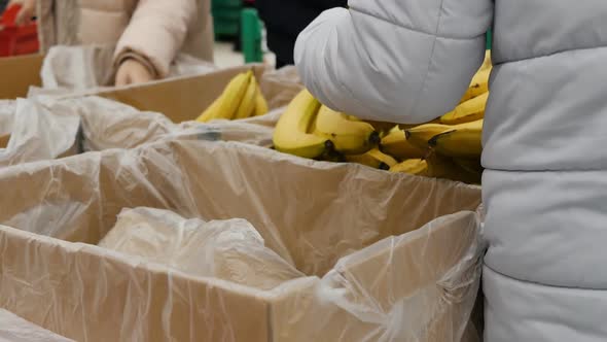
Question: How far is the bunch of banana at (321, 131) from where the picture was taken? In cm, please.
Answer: Somewhere near 221.4 centimetres.

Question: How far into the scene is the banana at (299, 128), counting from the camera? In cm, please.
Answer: Depth: 228.3 centimetres.

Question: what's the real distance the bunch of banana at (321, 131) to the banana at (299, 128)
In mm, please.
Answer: About 81 millimetres, straight-line.

